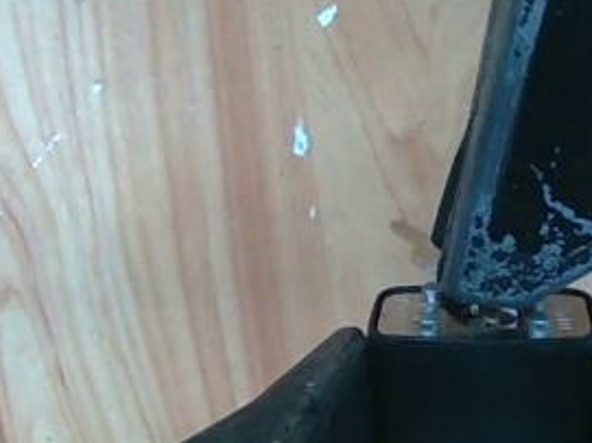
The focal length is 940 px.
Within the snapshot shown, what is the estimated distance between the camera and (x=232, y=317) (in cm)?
21.2

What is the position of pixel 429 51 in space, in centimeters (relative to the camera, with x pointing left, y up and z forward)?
(-2.8, 3.6, 19.8)

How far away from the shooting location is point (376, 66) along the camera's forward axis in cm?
19.8

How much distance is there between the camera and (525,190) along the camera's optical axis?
0.115 m

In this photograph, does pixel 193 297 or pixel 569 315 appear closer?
pixel 569 315

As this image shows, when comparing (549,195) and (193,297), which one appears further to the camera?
(193,297)

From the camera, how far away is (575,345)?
126mm

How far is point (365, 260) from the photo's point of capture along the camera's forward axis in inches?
8.24

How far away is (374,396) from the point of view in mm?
134

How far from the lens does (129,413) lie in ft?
0.713

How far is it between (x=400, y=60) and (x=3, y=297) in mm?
95

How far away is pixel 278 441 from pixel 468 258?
0.124ft

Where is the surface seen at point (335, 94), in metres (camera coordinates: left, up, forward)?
(-0.009, 0.026, 0.199)

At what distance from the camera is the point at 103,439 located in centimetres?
21.9

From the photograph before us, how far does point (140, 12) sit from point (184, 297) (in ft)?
0.195

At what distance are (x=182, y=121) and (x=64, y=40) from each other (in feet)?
0.085

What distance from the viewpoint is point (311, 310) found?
8.35 inches

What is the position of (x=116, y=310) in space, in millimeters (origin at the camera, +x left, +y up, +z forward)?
(36, -19, 211)
